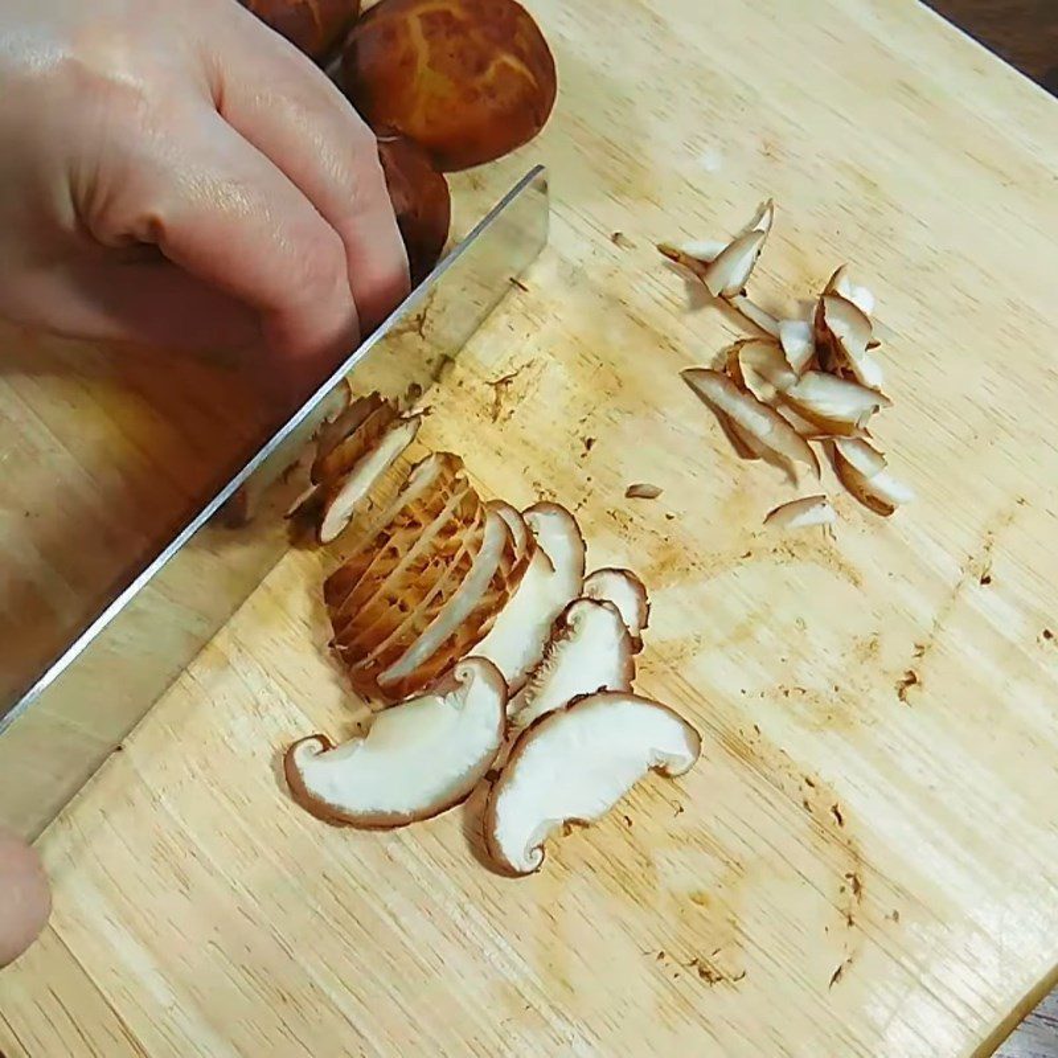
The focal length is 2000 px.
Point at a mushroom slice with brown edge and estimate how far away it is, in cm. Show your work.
Pixel: (406, 755)
Edges: (303, 806), (504, 702)
Apparent span = √((504 - 303)² + (806 - 702)²) = 226 px
True span ≈ 4.9 cm
Distance = focal length × true span / apparent span = 2000 × 4.9 / 226 = 43.4 cm
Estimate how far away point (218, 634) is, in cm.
45.8
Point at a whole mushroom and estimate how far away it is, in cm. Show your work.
Pixel: (417, 201)
Edges: (398, 135), (433, 266)
Apparent span = √((433 - 398)² + (266 - 135)²) = 136 px
True span ≈ 3.2 cm
Distance = focal length × true span / apparent span = 2000 × 3.2 / 136 = 47.1 cm
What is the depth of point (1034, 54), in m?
0.632
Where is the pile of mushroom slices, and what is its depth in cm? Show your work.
Pixel: (475, 659)
Edges: (340, 417), (570, 821)
Apparent span = √((570 - 340)² + (821 - 417)²) = 465 px
True span ≈ 10.3 cm
Distance = focal length × true span / apparent span = 2000 × 10.3 / 465 = 44.3 cm
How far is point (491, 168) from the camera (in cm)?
51.0
